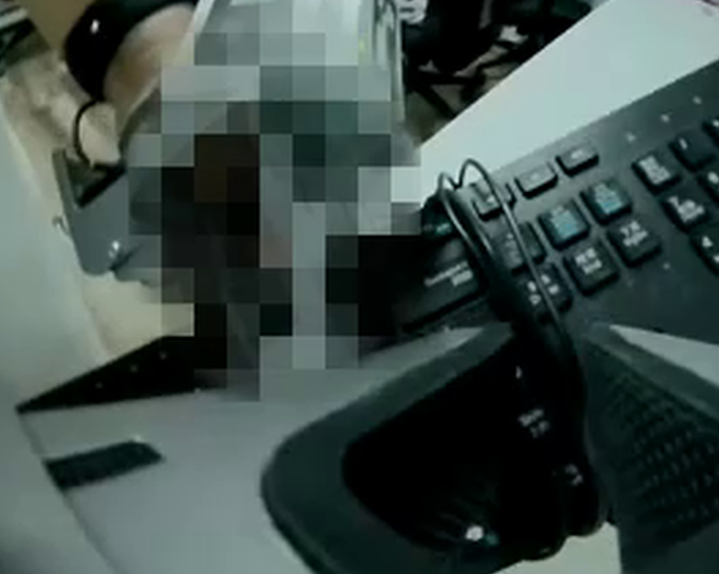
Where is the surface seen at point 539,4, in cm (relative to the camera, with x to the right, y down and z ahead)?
(72.4, -123.8, 140.7)

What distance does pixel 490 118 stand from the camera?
0.458 m

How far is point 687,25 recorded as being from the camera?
708 millimetres

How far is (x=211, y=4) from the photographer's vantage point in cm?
13.7

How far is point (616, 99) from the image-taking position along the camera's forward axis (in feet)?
1.574

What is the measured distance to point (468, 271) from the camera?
0.455 ft

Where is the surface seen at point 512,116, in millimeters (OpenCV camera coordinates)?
(181, -207, 459)

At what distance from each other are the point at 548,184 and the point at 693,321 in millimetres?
68

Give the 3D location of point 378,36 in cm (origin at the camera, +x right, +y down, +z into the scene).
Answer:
(0.1, -9.4, 14.4)

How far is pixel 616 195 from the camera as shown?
4.64 inches

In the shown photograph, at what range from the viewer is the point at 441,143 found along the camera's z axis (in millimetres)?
434

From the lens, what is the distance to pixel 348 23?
0.119 m

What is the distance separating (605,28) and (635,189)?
853 mm

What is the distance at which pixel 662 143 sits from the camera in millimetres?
111
